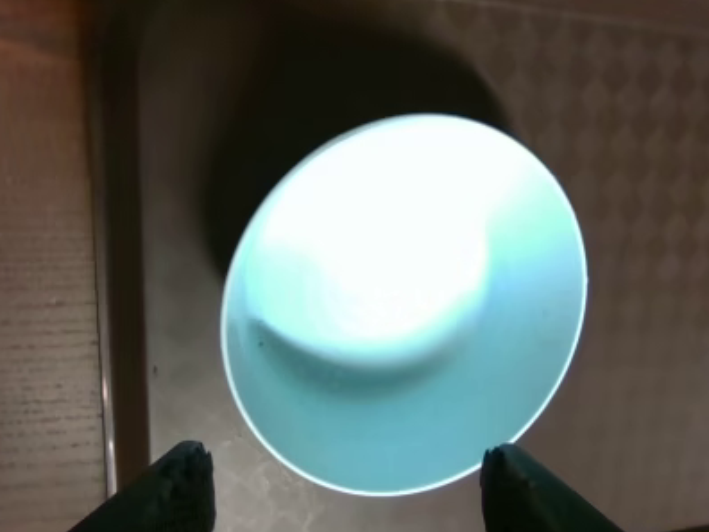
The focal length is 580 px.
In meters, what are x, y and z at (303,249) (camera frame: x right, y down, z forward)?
(-0.018, -0.006, 0.206)

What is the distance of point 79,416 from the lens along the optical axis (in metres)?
0.200

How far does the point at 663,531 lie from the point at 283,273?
0.255 m

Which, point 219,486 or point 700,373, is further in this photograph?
point 700,373

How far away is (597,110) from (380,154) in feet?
0.318

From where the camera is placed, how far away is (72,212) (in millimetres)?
185

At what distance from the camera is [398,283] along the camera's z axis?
22.2 centimetres

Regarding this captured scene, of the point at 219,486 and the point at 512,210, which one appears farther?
the point at 219,486

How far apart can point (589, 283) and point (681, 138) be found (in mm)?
74

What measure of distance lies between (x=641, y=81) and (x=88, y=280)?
227 mm

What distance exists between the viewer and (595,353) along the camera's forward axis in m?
0.265

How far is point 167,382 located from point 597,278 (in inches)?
7.21

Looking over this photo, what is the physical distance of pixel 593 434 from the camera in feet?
0.904

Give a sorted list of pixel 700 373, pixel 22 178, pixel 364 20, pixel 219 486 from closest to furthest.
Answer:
pixel 22 178, pixel 364 20, pixel 219 486, pixel 700 373

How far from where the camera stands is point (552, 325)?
0.666ft

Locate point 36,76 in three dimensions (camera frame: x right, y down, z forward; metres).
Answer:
(-0.096, -0.057, 0.173)

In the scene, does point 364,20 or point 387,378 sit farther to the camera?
point 387,378

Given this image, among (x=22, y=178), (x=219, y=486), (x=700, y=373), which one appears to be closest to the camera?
(x=22, y=178)

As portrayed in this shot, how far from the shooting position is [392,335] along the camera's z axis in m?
0.226

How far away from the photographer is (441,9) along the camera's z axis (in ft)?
0.676

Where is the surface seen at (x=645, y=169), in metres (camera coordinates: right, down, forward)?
(0.125, -0.041, 0.251)

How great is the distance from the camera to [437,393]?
0.719 ft

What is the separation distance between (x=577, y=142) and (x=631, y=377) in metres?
0.117
